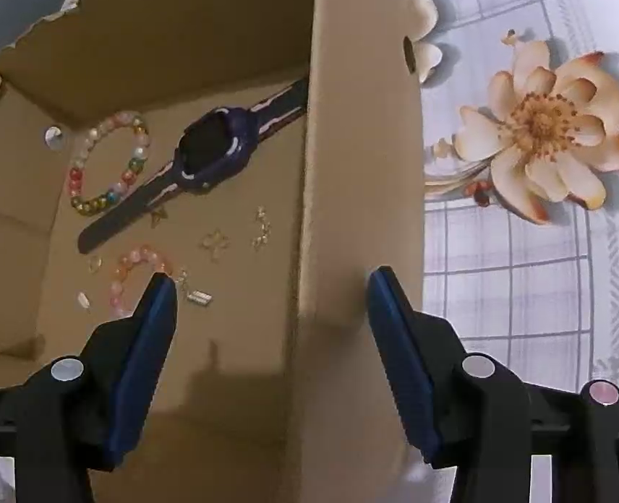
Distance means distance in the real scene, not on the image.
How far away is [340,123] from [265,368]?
139 mm

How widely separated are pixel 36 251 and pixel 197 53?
8.03 inches

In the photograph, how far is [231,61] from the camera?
24.0cm

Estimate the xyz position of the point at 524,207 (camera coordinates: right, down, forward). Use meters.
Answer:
(0.090, -0.015, 0.170)

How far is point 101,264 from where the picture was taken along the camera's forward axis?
0.283 m

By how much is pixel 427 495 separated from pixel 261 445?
0.080m

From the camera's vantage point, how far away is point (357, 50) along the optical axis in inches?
5.05

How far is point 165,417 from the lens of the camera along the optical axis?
9.03 inches

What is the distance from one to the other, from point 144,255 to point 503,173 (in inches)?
8.25

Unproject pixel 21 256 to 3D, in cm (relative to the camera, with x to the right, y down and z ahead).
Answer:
(-22.0, 1.2, 29.3)

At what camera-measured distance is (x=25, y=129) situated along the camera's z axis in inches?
11.38

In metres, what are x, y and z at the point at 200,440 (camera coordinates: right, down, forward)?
(-0.051, 0.096, 0.203)

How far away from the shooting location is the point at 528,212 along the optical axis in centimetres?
16.9

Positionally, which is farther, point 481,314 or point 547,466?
point 481,314

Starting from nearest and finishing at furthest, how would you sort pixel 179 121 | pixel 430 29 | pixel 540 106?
pixel 540 106 < pixel 430 29 < pixel 179 121

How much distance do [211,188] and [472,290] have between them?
156 millimetres

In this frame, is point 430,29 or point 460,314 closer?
point 460,314

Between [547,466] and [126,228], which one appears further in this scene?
[126,228]

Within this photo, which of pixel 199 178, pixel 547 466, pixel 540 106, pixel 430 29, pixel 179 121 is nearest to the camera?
pixel 547 466

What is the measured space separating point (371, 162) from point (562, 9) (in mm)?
141

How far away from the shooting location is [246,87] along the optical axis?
0.257 meters

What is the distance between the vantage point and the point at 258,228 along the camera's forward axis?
233 millimetres

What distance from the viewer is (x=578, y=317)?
148mm
